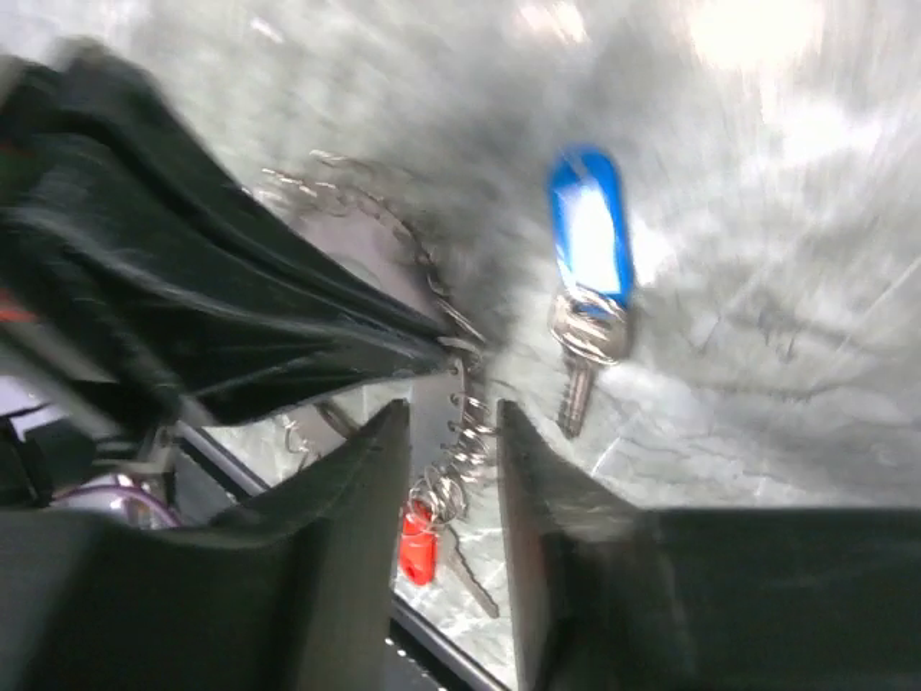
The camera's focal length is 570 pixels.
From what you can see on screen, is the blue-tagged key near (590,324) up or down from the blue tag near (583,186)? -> down
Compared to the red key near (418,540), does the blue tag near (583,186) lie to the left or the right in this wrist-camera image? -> right
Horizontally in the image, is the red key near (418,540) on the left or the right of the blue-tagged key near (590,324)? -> left
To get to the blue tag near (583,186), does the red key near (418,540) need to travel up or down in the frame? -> up
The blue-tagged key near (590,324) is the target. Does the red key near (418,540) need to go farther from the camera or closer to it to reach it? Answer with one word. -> closer
